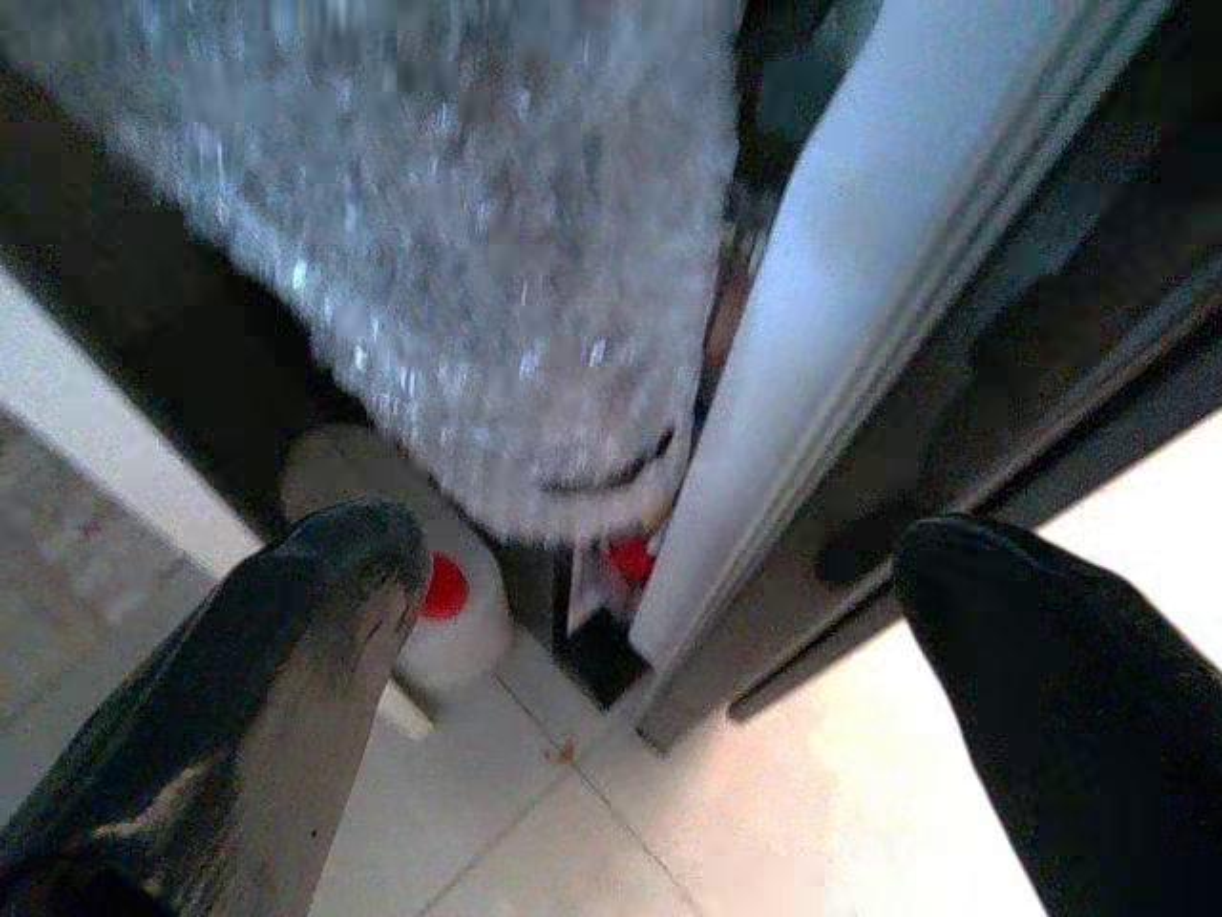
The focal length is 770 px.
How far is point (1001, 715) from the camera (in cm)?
8.3
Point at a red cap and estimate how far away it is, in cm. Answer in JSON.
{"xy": [447, 587], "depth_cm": 53.2}
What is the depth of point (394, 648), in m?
0.097
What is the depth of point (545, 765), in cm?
71.1
